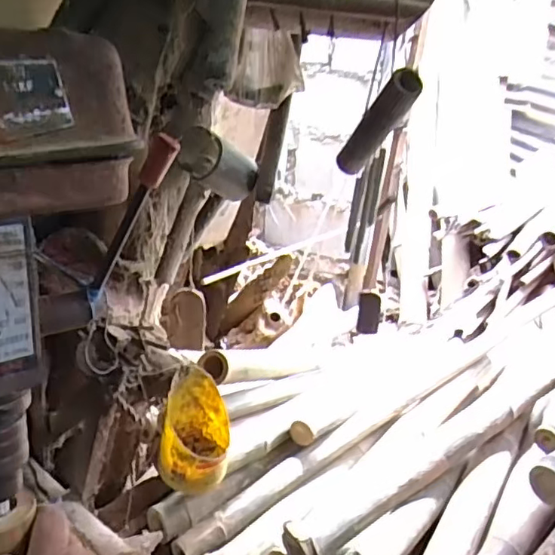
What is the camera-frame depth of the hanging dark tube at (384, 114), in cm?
71.2
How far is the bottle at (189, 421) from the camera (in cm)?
77.3
